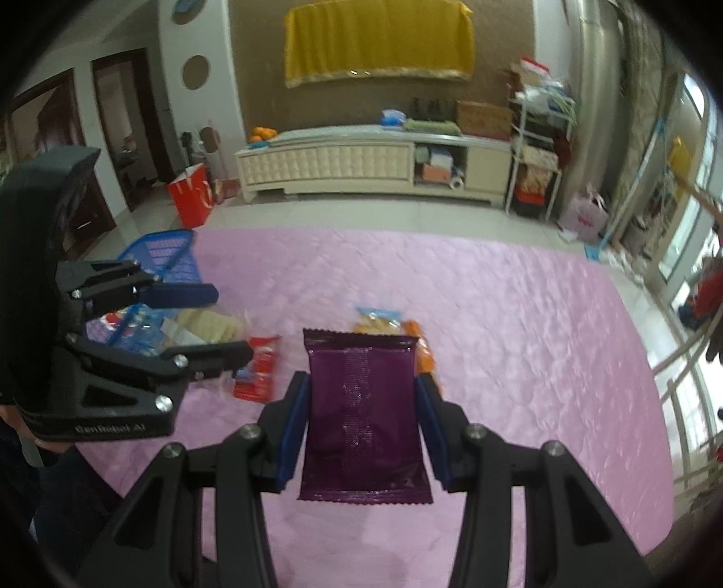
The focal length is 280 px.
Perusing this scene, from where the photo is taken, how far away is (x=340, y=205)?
1.564 meters

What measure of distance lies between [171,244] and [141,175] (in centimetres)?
427.1

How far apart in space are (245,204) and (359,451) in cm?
198.3

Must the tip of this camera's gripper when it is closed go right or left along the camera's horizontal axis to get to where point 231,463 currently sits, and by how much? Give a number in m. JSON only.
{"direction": "left", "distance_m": 0.035}

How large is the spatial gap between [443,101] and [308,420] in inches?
74.70

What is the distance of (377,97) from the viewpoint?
1423 millimetres

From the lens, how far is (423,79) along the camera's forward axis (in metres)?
1.273

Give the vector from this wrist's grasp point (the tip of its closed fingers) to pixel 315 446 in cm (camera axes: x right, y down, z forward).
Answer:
(-1.9, 1.6, -3.5)

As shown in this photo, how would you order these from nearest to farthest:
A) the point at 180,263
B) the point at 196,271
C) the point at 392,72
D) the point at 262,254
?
the point at 180,263 → the point at 196,271 → the point at 262,254 → the point at 392,72

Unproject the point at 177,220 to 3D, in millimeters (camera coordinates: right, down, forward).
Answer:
(-1445, -677, 1729)

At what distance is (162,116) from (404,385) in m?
3.983

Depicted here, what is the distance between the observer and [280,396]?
12.08 inches

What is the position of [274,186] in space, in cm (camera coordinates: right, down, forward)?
(-58.2, -80.1, 164.0)

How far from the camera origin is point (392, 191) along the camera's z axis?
157.6 cm

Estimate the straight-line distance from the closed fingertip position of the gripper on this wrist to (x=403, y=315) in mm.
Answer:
264

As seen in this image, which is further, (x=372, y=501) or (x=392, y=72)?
(x=392, y=72)

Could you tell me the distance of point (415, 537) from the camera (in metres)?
0.191

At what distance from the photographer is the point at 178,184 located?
1319 millimetres

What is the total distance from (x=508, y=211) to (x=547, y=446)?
69.58 inches

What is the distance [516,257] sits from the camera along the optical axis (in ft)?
1.524

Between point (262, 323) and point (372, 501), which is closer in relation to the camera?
point (372, 501)

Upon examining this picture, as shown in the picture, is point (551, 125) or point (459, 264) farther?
point (551, 125)

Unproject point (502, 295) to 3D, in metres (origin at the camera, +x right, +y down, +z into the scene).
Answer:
(0.222, -0.019, 0.400)

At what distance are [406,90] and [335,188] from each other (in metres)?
0.830

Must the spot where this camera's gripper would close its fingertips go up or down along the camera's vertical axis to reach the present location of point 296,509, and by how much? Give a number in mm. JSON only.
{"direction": "down", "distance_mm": 165}

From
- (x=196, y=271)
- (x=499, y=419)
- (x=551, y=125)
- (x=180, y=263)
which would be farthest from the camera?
(x=551, y=125)

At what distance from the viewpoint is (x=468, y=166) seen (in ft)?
4.494
